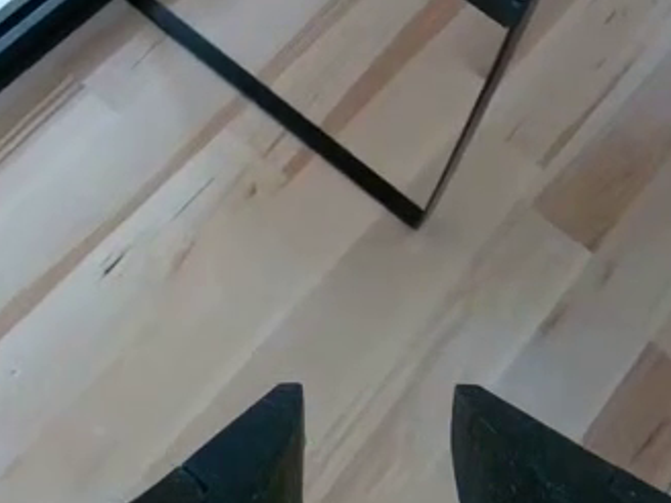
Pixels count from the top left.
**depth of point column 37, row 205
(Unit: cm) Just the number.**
31.1

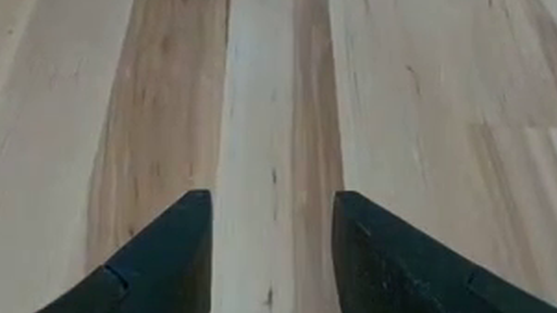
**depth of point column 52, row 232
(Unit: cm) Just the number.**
19.2

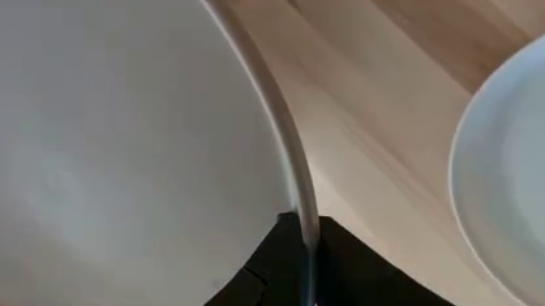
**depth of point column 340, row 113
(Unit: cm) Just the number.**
31.8

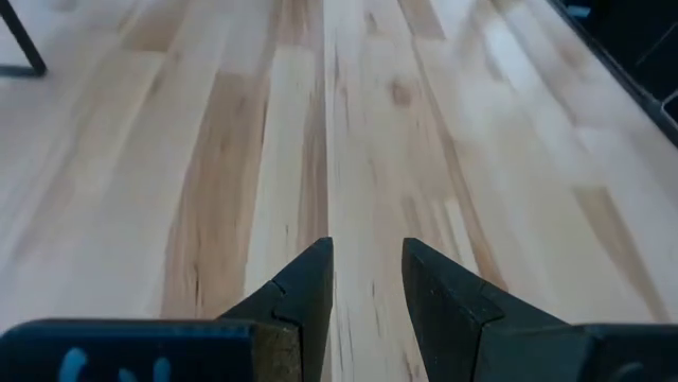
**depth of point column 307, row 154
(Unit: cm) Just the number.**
23.9

